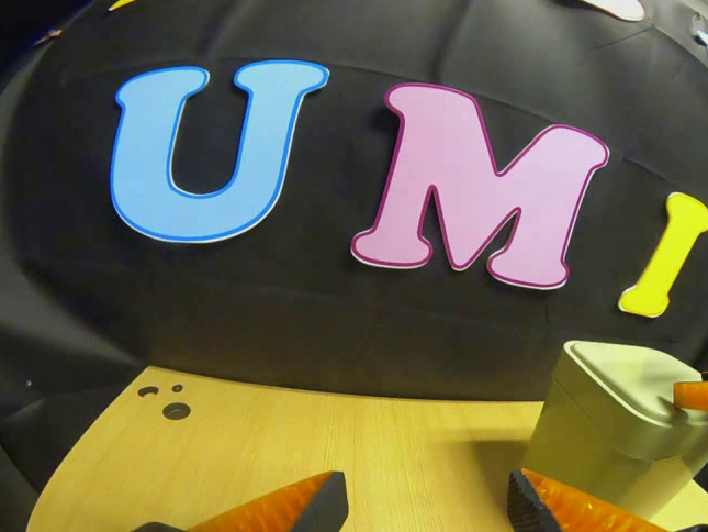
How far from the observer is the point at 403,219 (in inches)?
19.35

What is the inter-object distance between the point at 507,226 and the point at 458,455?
17.20 inches

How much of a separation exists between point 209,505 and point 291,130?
0.57 metres

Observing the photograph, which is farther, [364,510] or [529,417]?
[529,417]

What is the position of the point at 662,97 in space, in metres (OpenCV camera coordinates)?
(0.549, -0.419, 0.407)

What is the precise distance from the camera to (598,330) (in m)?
0.57

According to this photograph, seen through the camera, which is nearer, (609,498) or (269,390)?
(609,498)

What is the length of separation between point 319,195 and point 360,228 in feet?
0.26

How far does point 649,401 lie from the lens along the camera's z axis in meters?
0.20

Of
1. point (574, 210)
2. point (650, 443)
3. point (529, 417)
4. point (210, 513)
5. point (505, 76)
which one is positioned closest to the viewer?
point (650, 443)

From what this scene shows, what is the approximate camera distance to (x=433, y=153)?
45.8 cm

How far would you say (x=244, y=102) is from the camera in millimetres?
414

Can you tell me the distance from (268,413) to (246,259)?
31.4cm

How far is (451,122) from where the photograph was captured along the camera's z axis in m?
0.44

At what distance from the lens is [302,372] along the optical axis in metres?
0.61

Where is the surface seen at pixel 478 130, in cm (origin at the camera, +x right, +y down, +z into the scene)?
(16.2, -22.5, 44.4)

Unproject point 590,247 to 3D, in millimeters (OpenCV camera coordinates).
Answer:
(394, -50, 501)

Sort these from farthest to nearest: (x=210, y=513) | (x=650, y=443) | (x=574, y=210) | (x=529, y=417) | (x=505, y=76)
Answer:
(x=529, y=417)
(x=574, y=210)
(x=505, y=76)
(x=210, y=513)
(x=650, y=443)

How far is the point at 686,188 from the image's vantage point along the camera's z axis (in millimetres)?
462

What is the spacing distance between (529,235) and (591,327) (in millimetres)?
274

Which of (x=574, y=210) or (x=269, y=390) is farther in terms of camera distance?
(x=269, y=390)

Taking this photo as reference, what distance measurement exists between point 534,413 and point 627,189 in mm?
564

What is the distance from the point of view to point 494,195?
1.562 feet
